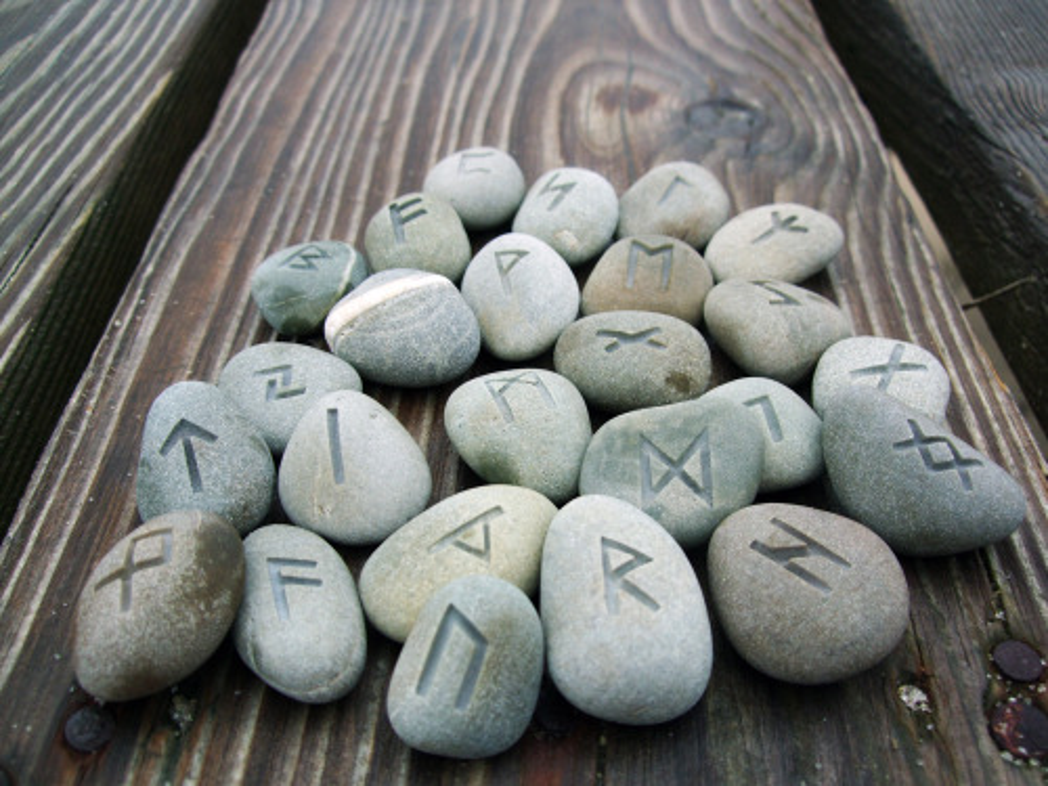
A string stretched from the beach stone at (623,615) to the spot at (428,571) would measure 0.028 m.
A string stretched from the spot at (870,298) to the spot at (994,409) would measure 0.032 m.
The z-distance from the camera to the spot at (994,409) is 0.188 m.
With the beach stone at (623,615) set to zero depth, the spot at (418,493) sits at 0.025 m.
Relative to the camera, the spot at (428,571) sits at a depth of 0.159 m.
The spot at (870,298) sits 0.209 m from the camera.
